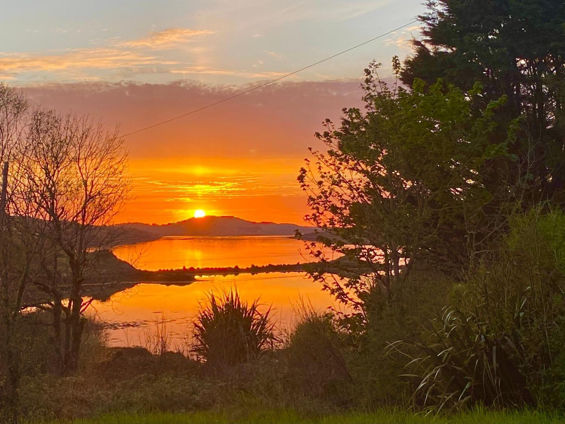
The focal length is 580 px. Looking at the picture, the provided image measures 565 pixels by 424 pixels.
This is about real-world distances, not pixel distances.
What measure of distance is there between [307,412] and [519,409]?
9.40 ft

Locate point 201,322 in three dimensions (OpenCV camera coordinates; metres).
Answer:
(-2.40, 3.29, 17.16)

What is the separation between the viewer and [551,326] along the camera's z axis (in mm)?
7484

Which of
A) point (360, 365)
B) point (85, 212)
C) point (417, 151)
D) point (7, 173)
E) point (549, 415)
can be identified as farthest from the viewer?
point (85, 212)

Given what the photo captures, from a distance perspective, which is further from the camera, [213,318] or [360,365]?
[213,318]

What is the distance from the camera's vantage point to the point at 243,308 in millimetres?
16938

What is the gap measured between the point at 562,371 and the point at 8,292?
8.10 m

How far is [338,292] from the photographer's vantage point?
11336 millimetres

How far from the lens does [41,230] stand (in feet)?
47.9

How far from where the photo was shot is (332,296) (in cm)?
2530

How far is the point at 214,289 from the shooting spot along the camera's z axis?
18484 mm

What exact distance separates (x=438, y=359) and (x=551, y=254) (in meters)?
2.43

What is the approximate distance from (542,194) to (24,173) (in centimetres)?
1395

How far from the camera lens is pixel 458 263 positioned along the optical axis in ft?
52.0

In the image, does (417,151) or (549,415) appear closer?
(549,415)

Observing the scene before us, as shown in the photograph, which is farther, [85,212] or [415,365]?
[85,212]

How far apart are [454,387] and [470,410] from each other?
510 millimetres

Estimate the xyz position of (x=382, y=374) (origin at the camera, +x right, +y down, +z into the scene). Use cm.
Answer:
(168, 274, 972)

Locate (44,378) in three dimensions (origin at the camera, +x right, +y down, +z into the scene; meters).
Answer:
(-4.71, 3.29, 11.41)

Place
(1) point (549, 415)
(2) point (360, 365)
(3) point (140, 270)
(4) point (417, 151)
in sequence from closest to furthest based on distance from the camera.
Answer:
(1) point (549, 415)
(2) point (360, 365)
(4) point (417, 151)
(3) point (140, 270)

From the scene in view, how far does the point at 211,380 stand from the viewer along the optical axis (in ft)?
43.9

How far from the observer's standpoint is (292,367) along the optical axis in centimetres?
1277

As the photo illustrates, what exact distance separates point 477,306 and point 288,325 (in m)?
9.18
